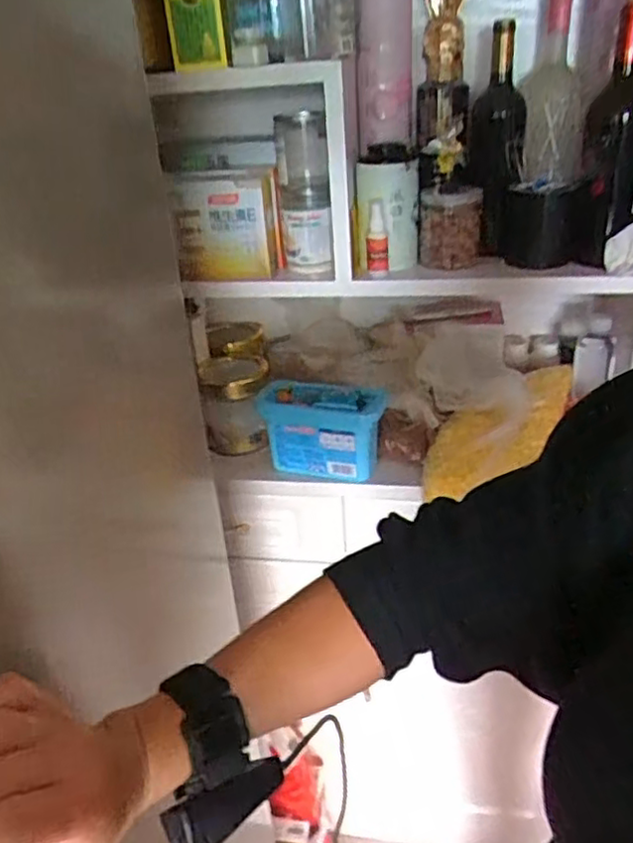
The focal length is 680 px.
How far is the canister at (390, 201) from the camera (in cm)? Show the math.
Edges: (385, 144), (385, 273)
Physical size: about 17.6 cm
Apparent size = 273 - 144 = 129 px
Distance = focal length * physical size / apparent size = 680 * 17.6 / 129 = 92.8 cm
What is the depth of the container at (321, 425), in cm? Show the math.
Edges: (257, 406), (386, 406)
Physical size: about 18.4 cm
Apparent size = 386 - 257 = 129 px
Distance = focal length * physical size / apparent size = 680 * 18.4 / 129 = 97.0 cm
